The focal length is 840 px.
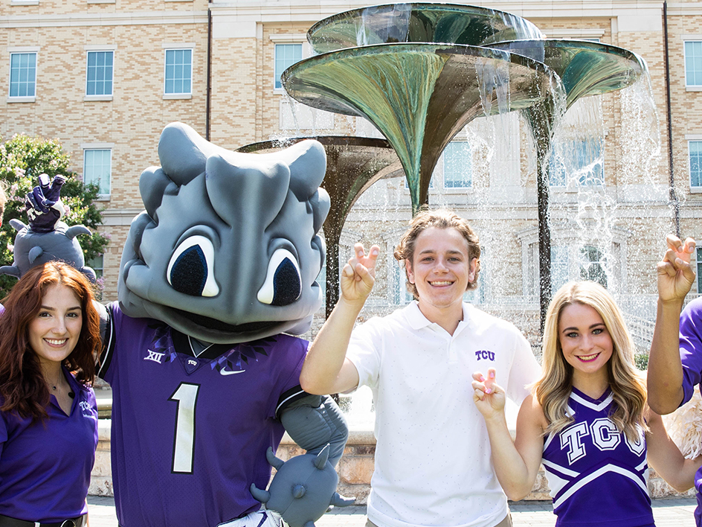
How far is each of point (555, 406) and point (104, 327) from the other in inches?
60.2

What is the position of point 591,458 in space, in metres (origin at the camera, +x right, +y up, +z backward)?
(0.78, -0.63, -2.69)

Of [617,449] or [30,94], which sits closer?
[617,449]

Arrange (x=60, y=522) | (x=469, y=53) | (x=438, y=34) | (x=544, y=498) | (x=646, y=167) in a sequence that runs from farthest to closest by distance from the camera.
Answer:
(x=646, y=167), (x=438, y=34), (x=469, y=53), (x=544, y=498), (x=60, y=522)

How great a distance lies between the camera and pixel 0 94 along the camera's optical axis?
28.4 metres

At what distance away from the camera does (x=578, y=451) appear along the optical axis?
271cm

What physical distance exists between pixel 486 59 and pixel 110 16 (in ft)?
77.0

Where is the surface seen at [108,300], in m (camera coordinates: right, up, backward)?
(-7.69, -1.17, -27.49)

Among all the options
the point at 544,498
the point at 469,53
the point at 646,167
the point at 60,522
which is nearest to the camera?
the point at 60,522

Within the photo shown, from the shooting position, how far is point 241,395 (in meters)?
2.75

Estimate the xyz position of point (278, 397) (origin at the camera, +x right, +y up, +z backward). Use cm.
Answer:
(-24, -44, -283)

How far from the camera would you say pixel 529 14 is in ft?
83.8

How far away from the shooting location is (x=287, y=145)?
8765 millimetres

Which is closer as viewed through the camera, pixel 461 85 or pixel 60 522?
pixel 60 522

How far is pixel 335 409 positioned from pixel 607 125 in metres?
24.1

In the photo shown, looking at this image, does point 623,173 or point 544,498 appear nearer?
point 544,498

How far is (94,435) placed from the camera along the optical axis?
284 cm

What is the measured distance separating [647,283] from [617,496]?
73.7 ft

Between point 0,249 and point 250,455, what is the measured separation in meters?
18.9

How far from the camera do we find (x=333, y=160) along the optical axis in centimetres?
1000

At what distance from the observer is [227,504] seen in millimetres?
2663

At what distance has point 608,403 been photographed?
2.78 metres

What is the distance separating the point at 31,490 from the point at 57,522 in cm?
13
